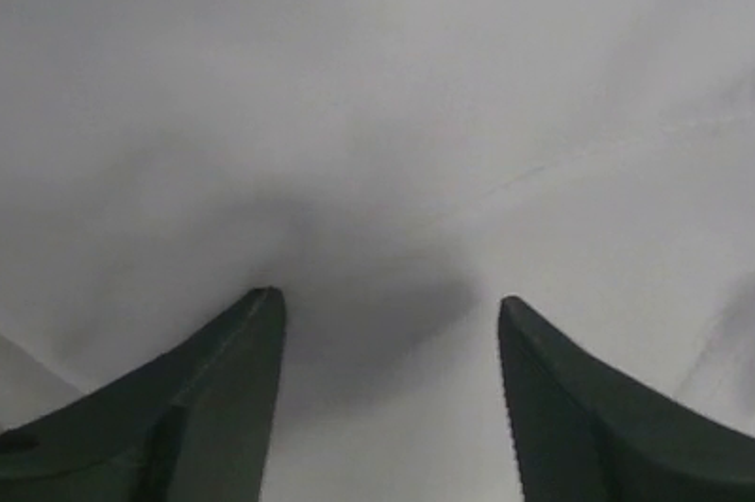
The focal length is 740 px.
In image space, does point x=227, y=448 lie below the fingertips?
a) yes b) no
a) yes
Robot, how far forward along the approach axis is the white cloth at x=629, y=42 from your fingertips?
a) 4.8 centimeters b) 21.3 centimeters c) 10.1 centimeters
a) 4.8 centimeters
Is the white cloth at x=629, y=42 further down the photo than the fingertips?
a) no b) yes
a) no
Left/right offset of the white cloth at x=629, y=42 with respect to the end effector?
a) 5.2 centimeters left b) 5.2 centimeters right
b) 5.2 centimeters right
